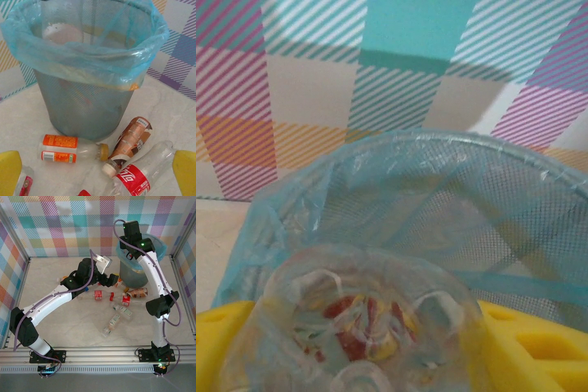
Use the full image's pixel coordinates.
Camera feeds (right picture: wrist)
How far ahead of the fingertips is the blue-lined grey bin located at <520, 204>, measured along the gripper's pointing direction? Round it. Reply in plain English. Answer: The approach depth from the fingertips to the blue-lined grey bin located at <520, 204> is about 0.15 meters.
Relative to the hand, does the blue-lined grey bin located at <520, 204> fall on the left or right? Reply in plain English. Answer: Measured against the claw, the blue-lined grey bin located at <520, 204> lies right.
